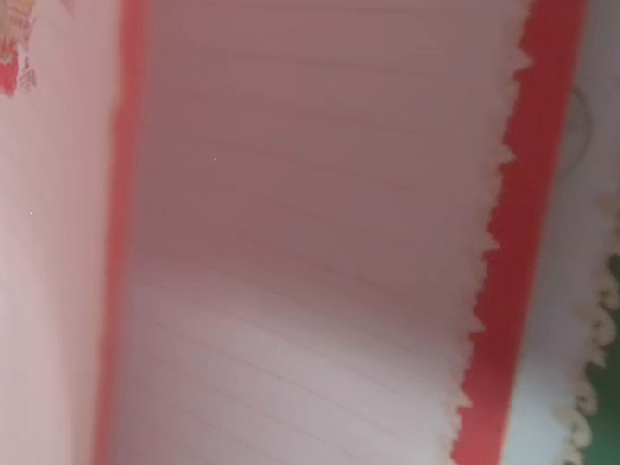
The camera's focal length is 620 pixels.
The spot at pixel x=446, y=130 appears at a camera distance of 11.9 centimeters.
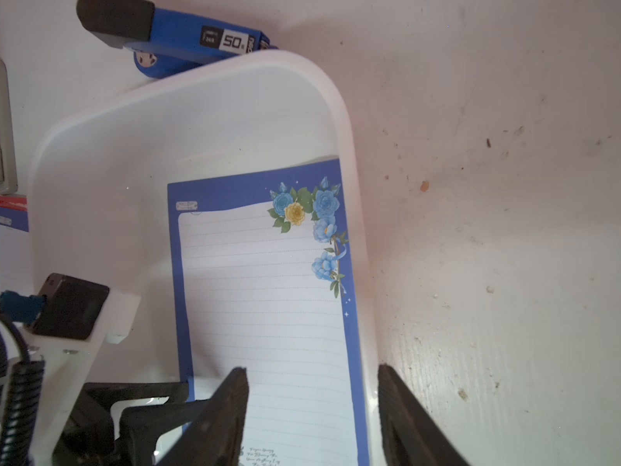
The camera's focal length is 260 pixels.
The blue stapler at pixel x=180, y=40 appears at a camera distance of 19.5 centimeters.
